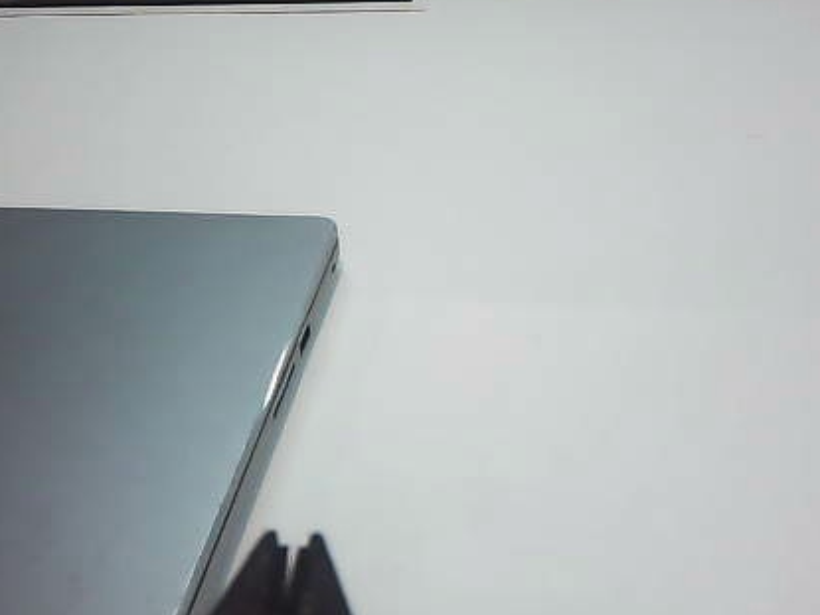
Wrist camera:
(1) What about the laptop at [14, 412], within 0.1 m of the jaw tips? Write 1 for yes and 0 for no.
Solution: 0
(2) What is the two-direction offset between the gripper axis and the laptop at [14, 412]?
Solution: 0.111 m to the left and 0.122 m down
